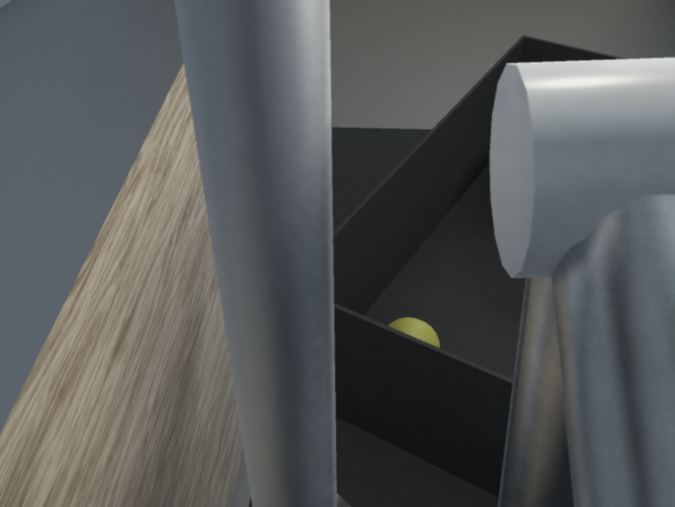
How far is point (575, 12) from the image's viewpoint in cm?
307.8

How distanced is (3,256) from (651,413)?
2061mm

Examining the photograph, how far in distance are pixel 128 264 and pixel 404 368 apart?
14.58 inches

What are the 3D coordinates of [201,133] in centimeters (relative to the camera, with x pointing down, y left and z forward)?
(-4.8, 5.5, 31.3)

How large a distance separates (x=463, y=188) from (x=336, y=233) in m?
0.365

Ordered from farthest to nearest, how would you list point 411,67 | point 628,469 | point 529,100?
point 411,67 > point 529,100 > point 628,469

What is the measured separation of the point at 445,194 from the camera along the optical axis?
1.058 metres

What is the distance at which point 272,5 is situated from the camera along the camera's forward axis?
266mm

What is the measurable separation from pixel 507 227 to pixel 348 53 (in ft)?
8.569

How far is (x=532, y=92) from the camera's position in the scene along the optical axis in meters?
0.323

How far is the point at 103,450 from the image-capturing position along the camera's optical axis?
854mm

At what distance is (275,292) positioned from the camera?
35.7 centimetres

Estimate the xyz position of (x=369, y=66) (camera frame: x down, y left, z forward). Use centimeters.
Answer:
(-67.0, -11.6, 280.3)

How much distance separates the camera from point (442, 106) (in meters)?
2.581

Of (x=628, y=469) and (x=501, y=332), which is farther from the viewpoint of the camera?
(x=501, y=332)

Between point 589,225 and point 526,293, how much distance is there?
0.305 feet

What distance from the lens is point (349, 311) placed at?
2.370ft

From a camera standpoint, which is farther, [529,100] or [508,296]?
[508,296]

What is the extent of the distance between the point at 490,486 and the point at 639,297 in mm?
501

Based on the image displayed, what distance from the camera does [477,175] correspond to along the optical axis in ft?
3.777

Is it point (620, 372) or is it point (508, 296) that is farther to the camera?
point (508, 296)

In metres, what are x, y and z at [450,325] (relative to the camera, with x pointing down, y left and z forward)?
(0.086, -0.135, 0.932)

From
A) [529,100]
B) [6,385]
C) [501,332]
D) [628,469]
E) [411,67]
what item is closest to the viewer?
[628,469]
